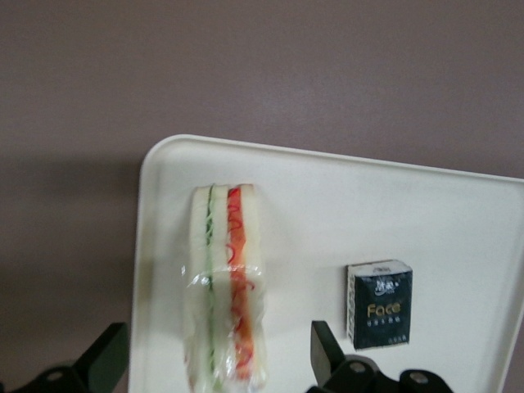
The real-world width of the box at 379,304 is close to five centimetres.
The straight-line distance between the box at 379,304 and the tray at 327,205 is nine centimetres.
